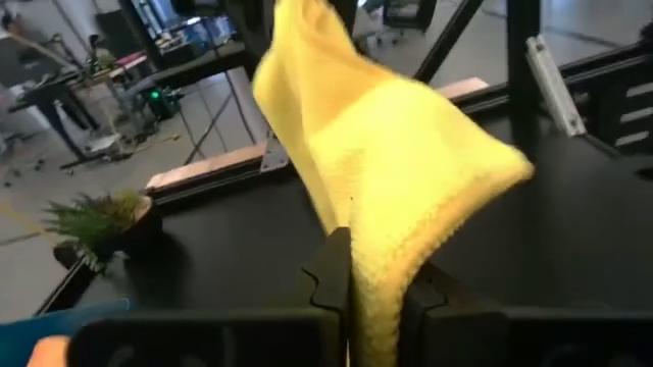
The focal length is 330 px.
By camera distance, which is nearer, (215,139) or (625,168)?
(625,168)

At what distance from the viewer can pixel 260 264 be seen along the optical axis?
1.346ft

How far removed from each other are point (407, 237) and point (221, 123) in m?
3.73

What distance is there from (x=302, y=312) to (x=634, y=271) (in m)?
0.34

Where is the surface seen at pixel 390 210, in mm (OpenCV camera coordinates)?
(16, 6, 84)

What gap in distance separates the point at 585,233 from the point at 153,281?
1.665 feet

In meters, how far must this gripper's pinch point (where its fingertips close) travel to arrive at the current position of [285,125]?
0.07

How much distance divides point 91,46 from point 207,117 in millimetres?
1754

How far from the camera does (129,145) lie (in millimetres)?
4022

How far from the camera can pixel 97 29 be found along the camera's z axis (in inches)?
155.02

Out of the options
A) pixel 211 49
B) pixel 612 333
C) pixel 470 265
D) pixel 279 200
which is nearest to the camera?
pixel 612 333

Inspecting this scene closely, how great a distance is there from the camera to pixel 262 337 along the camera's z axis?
3.6 centimetres

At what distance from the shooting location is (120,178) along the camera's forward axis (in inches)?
125.36

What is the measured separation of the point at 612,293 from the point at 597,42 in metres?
2.93

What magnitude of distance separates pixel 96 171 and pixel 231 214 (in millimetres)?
3896

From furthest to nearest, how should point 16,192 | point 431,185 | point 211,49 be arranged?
point 16,192 → point 211,49 → point 431,185

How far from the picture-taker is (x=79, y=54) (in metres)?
3.95

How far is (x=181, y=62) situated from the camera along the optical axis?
3.666ft

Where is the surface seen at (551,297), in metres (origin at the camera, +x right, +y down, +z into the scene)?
(0.183, 0.091, 0.269)

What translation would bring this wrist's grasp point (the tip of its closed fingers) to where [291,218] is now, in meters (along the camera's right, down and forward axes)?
(-0.064, 0.026, 0.361)

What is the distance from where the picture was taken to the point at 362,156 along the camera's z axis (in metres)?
0.10

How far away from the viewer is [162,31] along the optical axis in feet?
3.44

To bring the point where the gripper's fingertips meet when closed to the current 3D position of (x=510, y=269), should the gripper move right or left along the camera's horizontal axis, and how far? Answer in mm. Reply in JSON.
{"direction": "right", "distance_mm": 157}

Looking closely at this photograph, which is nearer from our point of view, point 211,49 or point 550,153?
point 550,153

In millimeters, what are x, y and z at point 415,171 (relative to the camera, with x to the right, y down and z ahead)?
(23, -4, 88)

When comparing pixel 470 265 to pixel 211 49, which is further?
pixel 211 49

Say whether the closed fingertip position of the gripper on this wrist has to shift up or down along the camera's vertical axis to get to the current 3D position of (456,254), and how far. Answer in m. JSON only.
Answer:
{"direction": "down", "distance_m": 0.050}
